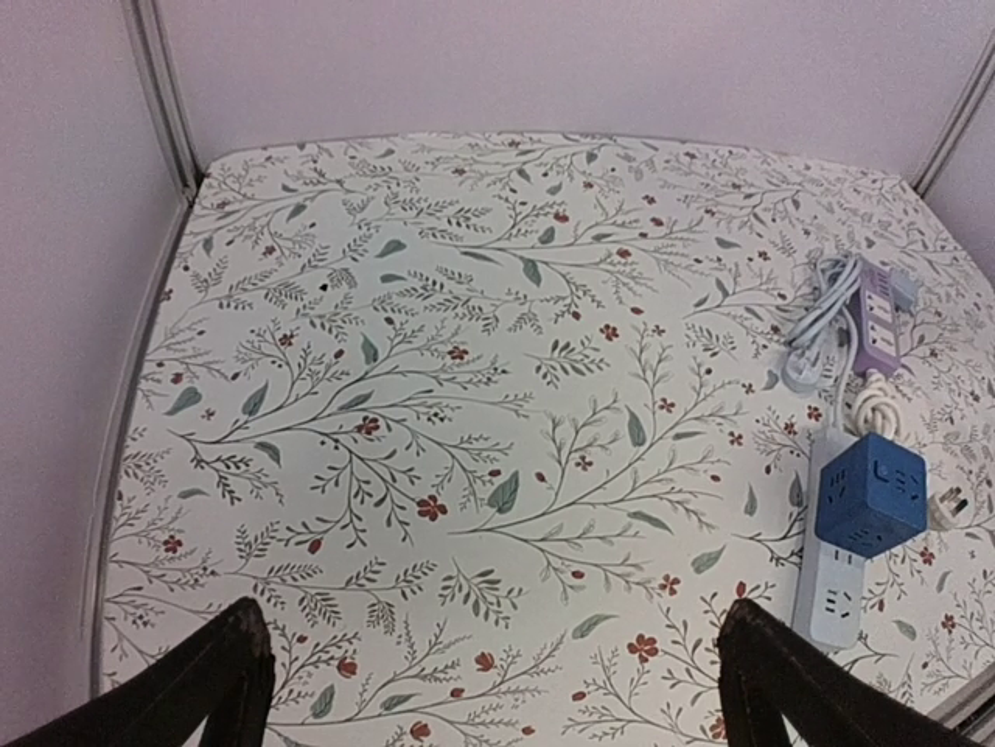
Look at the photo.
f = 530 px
From the jaws, how far left or right is the blue plug block? -> 0.236 metres to the right.
Can you see if the white power strip is left of the fingertips? (yes/no) -> No.
How much approach distance remains between the fingertips and the blue plug block? -> 0.148 metres.
